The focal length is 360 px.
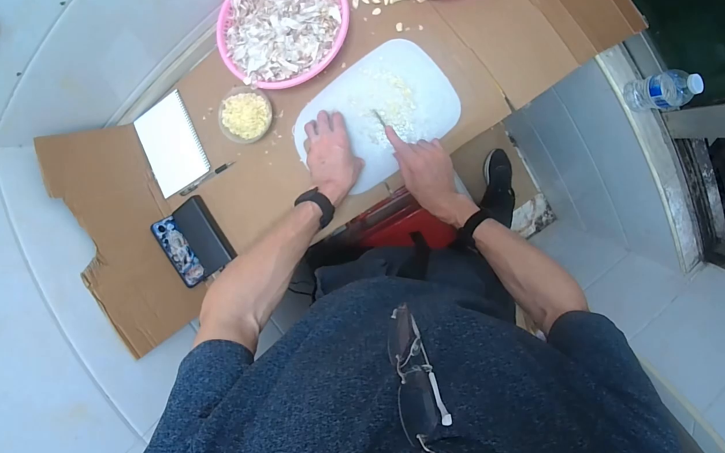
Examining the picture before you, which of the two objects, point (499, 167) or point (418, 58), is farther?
point (499, 167)

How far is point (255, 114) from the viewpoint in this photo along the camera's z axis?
60.5 cm

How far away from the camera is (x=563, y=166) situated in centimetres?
106.2

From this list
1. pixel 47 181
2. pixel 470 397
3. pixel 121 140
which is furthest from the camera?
pixel 121 140

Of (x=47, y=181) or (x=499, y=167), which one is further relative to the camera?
(x=499, y=167)

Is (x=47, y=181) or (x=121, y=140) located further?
(x=121, y=140)

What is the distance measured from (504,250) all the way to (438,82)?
339 mm

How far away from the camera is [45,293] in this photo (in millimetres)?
387

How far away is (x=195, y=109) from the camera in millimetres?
665

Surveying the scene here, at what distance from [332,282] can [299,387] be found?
1.016ft

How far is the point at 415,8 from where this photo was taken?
597 mm

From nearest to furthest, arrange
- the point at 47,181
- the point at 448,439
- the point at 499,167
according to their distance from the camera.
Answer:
the point at 448,439, the point at 47,181, the point at 499,167

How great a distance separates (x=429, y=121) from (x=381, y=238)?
1.354ft

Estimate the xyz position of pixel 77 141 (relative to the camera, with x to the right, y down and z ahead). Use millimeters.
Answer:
(-589, -165, 546)

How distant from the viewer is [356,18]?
605mm

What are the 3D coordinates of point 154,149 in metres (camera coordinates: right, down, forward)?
(-0.464, -0.165, 0.683)

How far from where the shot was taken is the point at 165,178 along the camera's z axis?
0.694m

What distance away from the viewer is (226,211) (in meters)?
0.705

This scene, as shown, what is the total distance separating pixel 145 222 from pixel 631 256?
128.7 centimetres

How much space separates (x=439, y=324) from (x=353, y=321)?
0.383 feet

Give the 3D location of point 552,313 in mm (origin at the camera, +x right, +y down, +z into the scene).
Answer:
(242, 114, 399)

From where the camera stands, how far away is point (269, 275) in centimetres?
42.5

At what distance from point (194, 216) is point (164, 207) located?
3.18 inches
